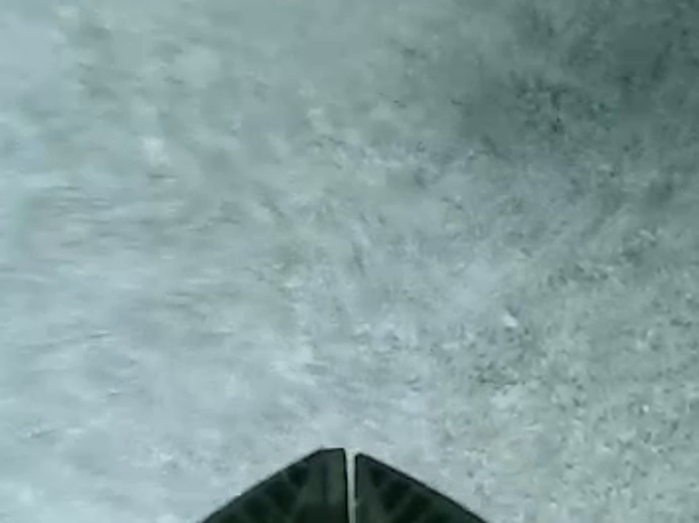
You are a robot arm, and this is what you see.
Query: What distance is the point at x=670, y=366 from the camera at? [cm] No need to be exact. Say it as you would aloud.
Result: nineteen centimetres
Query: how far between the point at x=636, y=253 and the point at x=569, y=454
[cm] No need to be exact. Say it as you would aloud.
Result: five centimetres
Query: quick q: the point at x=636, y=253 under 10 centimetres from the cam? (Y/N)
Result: N
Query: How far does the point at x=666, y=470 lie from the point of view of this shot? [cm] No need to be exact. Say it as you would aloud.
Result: twenty centimetres
